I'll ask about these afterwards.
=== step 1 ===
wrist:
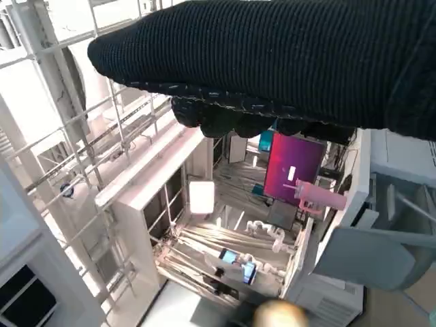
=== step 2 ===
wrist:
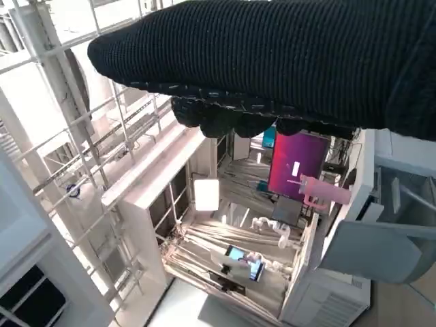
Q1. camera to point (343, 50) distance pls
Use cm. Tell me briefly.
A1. The depth is 5.9 cm.

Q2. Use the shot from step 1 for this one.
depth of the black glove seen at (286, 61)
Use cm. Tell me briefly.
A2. The black glove seen at (286, 61) sits about 6.1 cm away.

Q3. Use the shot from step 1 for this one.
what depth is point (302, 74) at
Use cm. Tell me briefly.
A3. Close to 6.0 cm.

